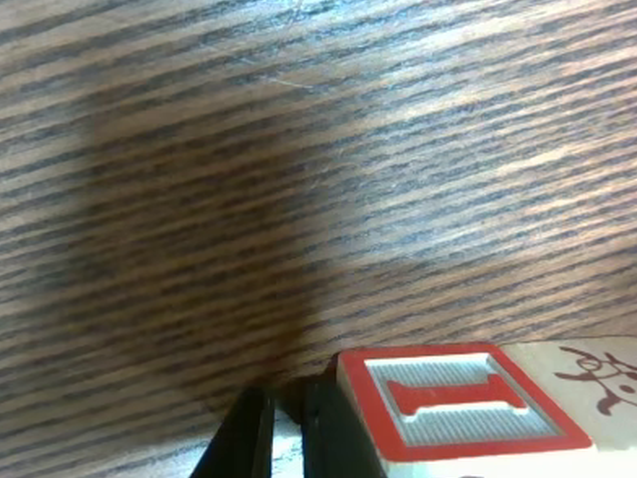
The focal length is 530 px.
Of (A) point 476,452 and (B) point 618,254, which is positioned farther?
(B) point 618,254

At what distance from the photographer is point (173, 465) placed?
0.319 feet

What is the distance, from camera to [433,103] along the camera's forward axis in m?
0.085

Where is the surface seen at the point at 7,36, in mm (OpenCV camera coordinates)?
(-45, -29, 72)

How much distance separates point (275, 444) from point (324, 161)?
2.10 inches

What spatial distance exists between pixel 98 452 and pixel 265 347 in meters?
0.037

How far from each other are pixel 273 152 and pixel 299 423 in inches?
1.98

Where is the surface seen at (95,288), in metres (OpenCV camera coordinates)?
(-0.037, 0.008, 0.085)

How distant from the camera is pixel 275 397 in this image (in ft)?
0.316

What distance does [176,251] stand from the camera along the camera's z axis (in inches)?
3.36

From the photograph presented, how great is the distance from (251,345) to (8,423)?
0.045m

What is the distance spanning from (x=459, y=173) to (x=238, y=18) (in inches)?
1.70

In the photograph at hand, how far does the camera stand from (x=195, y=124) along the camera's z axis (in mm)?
80

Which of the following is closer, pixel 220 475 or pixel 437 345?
pixel 220 475

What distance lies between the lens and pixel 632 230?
9.8cm

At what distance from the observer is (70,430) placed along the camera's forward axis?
9.2 centimetres

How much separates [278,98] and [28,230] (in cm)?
4.5

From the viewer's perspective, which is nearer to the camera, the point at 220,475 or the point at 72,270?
the point at 220,475

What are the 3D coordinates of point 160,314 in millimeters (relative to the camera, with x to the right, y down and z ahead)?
(-27, 13, 88)

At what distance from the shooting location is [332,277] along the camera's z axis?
91mm

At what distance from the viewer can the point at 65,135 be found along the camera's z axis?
7.7 cm
